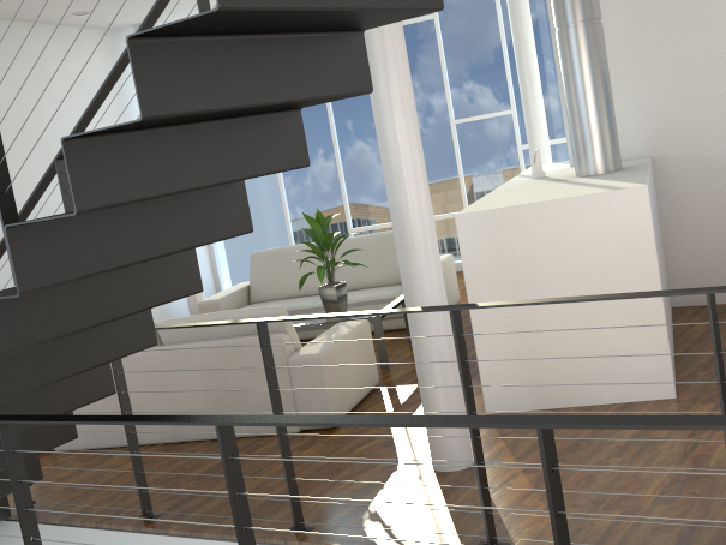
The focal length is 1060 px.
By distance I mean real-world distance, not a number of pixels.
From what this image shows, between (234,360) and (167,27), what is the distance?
275cm

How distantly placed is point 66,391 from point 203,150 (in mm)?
1221

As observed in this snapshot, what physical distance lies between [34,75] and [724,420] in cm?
638

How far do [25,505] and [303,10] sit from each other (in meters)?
1.35

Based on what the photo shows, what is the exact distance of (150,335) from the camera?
3.48m

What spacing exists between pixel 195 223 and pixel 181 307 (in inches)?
234

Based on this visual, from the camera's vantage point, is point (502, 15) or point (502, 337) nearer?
point (502, 337)

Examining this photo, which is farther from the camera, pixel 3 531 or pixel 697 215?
pixel 697 215

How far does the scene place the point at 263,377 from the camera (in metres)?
4.65

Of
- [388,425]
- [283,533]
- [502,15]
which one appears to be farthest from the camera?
[502,15]

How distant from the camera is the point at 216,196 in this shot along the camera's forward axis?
3074 mm

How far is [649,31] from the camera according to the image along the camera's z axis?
581 centimetres

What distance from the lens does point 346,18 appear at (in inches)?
99.3

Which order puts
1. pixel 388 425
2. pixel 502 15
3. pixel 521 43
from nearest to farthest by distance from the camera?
pixel 388 425
pixel 521 43
pixel 502 15

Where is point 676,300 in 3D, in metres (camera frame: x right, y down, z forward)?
(1.72, 0.16, 6.02)

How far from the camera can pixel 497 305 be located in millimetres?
2908

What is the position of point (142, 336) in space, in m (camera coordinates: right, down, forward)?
(-0.73, 0.21, 3.45)

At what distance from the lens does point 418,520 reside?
338 centimetres

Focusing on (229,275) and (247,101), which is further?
(229,275)

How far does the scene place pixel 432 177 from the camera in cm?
890

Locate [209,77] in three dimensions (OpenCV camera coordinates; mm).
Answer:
(-337, -427, 2324)

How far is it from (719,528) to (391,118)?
5.42ft

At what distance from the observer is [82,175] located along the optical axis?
231cm
